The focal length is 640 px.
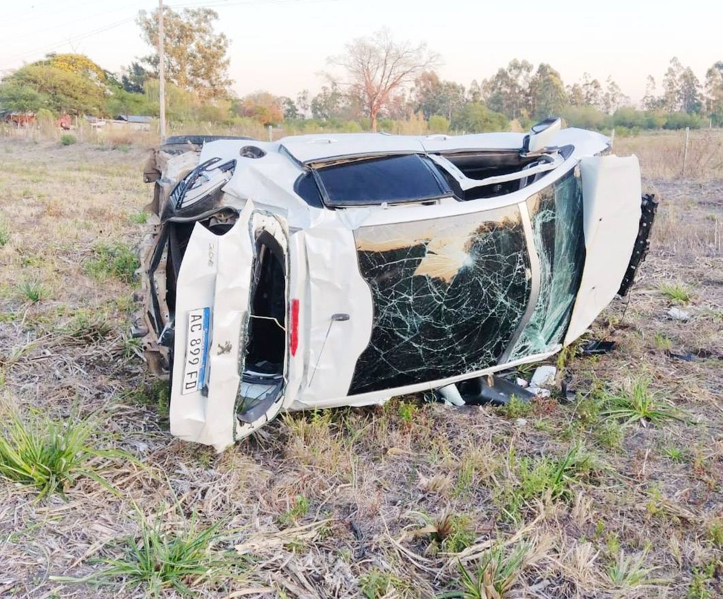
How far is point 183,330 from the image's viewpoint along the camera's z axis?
2.57m

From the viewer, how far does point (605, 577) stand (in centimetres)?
250

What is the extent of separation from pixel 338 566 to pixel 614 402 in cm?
215

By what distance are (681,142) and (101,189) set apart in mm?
13443

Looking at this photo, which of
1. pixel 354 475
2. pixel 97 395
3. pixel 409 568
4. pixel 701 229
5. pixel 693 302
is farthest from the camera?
pixel 701 229

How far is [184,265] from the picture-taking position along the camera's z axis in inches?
100

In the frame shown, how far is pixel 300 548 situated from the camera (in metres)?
2.56

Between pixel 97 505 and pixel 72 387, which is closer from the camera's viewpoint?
pixel 97 505

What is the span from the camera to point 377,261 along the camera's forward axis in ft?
10.2

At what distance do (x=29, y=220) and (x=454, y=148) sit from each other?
22.2 ft

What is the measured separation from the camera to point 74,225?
7914 millimetres

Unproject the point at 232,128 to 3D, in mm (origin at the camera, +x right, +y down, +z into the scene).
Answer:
(-5615, -7414, 27688)

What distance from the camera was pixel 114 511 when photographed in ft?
8.83

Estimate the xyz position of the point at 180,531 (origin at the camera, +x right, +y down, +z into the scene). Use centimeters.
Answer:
(-74, 95, 261)

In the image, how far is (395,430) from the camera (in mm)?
3484

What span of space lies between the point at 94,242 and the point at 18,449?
4.74m

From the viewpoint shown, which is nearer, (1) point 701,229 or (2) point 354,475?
(2) point 354,475

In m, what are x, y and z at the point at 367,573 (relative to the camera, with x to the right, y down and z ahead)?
(0.02, 1.05, 2.46)

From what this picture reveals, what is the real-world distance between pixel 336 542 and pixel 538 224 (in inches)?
78.4

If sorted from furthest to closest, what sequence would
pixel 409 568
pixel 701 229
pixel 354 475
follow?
pixel 701 229 → pixel 354 475 → pixel 409 568

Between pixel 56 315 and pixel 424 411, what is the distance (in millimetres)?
2965

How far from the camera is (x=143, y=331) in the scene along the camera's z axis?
3656 millimetres

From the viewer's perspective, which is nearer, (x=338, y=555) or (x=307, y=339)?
(x=338, y=555)
